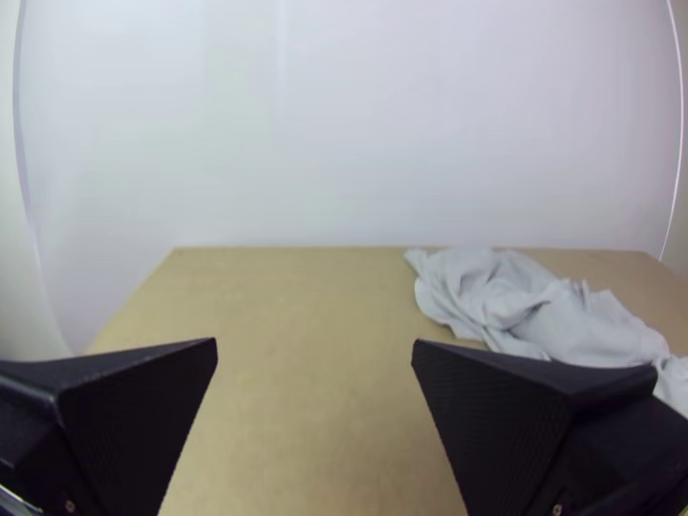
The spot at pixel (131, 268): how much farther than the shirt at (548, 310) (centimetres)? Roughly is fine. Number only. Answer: 26
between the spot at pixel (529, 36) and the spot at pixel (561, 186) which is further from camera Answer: spot at pixel (561, 186)
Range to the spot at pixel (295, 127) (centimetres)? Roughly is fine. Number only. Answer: 51
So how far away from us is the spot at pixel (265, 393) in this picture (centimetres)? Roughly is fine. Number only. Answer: 27
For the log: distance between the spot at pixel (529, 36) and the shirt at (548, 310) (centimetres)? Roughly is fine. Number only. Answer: 55
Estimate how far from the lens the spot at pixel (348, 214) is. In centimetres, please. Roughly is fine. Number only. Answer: 58
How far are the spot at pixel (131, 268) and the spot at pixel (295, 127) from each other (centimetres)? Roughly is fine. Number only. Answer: 42
